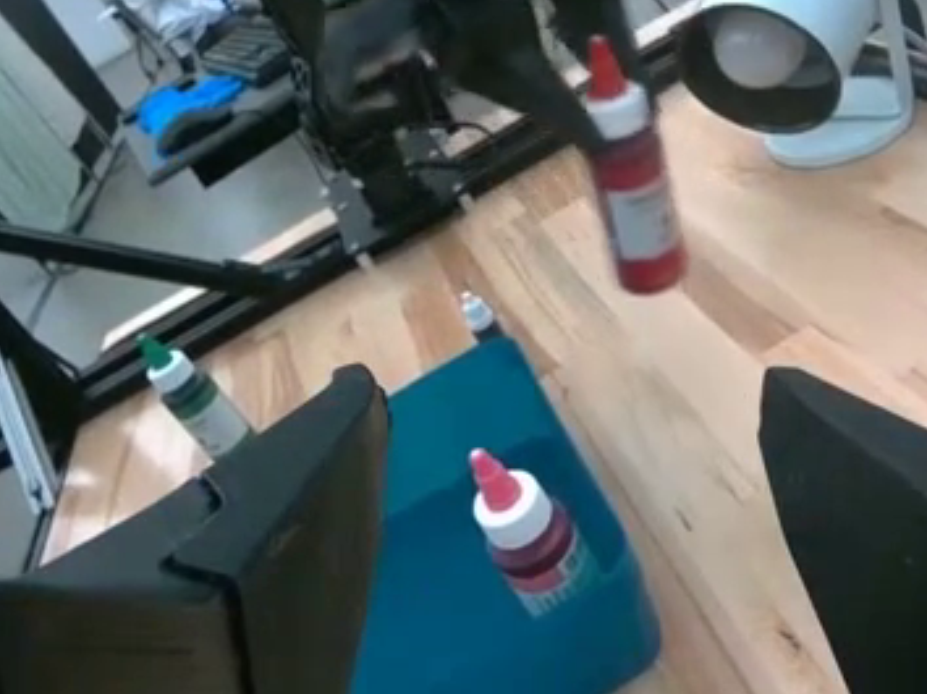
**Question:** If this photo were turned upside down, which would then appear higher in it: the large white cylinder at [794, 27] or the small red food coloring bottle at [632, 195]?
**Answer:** The small red food coloring bottle

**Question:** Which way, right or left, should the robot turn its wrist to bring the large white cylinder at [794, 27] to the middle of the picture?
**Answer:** Right

